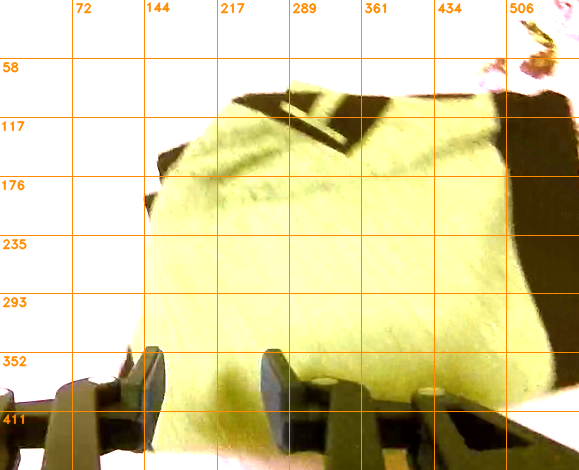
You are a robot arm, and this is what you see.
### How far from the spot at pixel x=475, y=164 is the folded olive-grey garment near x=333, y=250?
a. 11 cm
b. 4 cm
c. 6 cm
a.

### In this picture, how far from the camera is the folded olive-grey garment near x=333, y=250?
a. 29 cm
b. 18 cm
a.

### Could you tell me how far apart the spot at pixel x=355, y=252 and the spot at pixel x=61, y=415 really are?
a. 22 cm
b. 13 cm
a.

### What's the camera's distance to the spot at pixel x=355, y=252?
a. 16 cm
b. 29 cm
b.

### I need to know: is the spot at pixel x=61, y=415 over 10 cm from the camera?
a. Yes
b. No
b.

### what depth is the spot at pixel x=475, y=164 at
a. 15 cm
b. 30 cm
b.

